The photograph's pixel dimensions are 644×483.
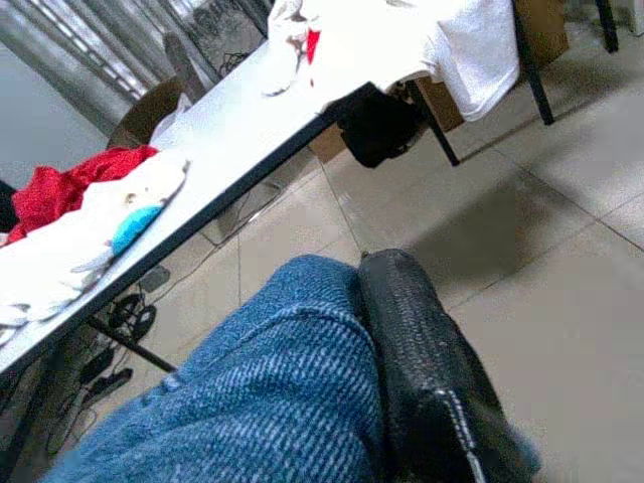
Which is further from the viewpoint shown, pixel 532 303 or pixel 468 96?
pixel 532 303

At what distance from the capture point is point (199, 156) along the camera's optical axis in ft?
2.11

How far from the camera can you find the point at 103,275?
55.1 centimetres

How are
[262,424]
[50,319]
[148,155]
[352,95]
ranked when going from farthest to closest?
[148,155] > [50,319] > [352,95] > [262,424]

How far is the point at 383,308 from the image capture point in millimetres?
71

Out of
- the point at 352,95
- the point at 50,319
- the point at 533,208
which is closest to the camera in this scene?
the point at 352,95

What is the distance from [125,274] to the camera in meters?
0.50

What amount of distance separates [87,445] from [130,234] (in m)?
0.50

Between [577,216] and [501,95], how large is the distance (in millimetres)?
663

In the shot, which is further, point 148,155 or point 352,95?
point 148,155

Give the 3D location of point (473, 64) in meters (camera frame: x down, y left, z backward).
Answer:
(-0.181, -0.163, -0.428)

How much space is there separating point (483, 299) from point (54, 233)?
2.950ft

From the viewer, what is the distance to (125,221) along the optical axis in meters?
0.55

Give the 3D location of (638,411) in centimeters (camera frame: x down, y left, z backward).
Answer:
(29.3, -53.1, -67.3)

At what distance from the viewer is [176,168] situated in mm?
619

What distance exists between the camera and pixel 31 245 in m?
0.67

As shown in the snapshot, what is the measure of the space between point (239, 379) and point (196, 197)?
476 millimetres

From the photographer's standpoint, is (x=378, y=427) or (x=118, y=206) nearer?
(x=378, y=427)

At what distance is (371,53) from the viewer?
42.8 centimetres

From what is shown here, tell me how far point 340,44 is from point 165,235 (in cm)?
30.5

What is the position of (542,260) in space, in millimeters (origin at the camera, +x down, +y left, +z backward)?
(58, -522, -943)

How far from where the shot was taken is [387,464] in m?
0.06

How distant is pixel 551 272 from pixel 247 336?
39.12 inches
